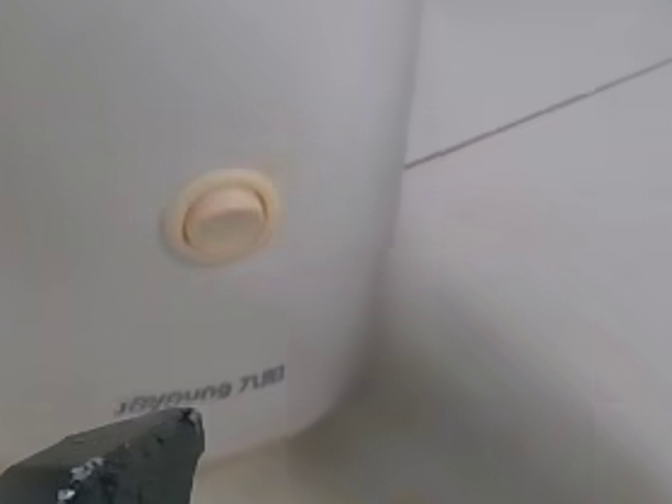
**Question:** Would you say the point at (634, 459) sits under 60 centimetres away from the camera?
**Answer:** yes

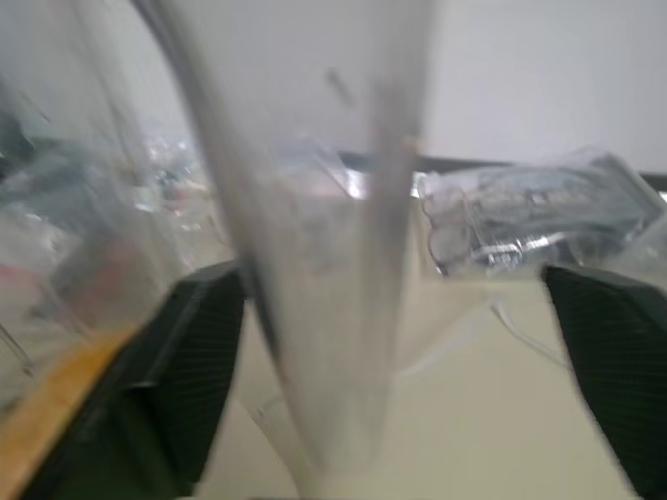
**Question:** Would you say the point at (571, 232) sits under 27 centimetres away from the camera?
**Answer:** no

